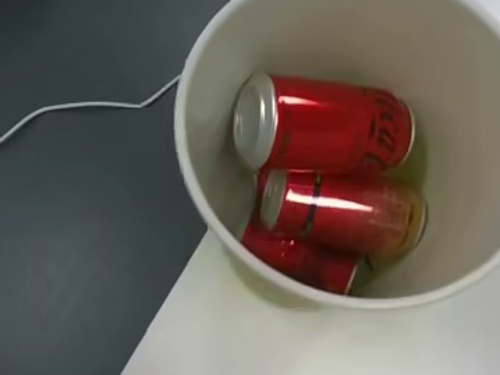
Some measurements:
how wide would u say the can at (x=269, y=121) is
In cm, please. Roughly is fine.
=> around 6 centimeters
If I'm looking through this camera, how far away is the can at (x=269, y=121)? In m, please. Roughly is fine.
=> around 0.35 meters
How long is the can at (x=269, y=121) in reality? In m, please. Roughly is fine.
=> around 0.13 meters
